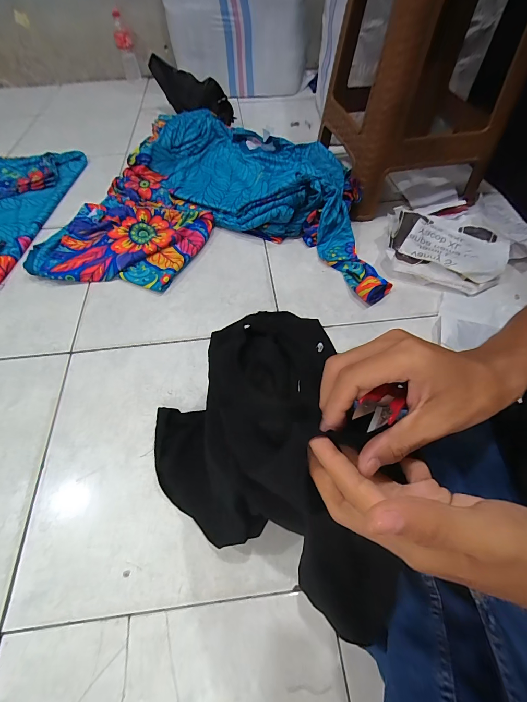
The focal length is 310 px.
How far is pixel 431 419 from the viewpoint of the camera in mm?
211

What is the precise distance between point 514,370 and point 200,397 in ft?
1.382

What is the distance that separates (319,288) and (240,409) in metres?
0.417

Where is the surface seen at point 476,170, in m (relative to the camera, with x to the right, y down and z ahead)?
(0.547, -0.463, 0.796)

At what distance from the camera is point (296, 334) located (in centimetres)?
37.2

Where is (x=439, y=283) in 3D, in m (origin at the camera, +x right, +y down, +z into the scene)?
(0.371, -0.141, 0.652)

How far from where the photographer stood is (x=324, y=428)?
222 millimetres

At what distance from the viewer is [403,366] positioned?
0.203 m

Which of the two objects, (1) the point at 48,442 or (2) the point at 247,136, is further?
(2) the point at 247,136

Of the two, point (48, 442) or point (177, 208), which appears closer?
point (48, 442)

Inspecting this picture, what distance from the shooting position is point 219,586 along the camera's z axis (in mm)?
390

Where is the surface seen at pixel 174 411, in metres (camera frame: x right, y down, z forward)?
(-0.144, 0.097, 0.497)

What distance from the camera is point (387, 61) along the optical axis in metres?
0.577

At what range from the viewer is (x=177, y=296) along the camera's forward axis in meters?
0.639

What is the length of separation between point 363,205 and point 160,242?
49.0 cm

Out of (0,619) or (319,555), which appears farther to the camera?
(0,619)

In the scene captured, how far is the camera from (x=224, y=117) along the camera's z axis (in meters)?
1.042

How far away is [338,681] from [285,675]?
0.196 ft

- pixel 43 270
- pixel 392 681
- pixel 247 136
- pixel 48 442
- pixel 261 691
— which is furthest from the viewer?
pixel 247 136

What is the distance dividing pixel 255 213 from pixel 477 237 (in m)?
0.505

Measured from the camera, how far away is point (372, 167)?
2.286 ft

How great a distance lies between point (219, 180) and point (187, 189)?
9.2 centimetres

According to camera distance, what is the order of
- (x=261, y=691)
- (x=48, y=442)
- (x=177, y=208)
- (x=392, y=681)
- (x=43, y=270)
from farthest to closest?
(x=177, y=208), (x=43, y=270), (x=48, y=442), (x=261, y=691), (x=392, y=681)
